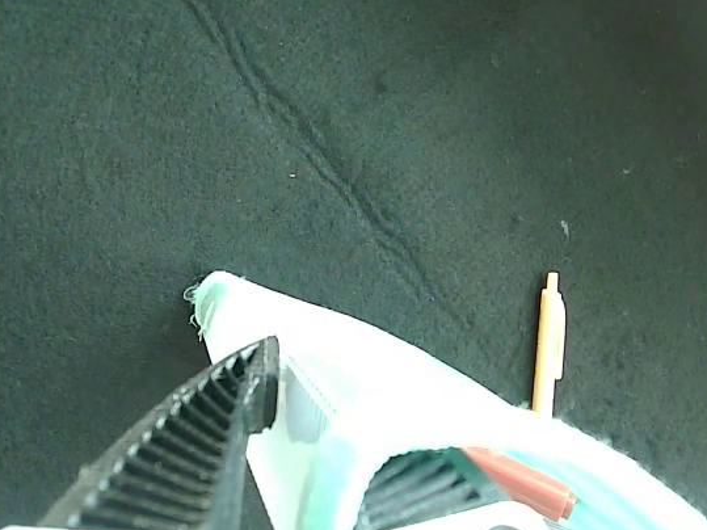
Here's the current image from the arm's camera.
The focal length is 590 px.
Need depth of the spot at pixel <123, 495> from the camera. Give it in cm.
8.8

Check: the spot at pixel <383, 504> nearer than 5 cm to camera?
No.

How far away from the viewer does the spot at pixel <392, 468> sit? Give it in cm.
9.6

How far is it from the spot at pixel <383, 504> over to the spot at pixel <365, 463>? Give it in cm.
0.7

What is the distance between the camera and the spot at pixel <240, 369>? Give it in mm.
132

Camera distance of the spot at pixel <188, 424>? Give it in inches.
4.2

